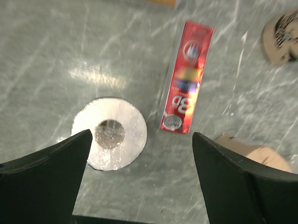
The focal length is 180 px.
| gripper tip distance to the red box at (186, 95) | 20cm |
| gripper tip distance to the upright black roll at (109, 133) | 11cm |
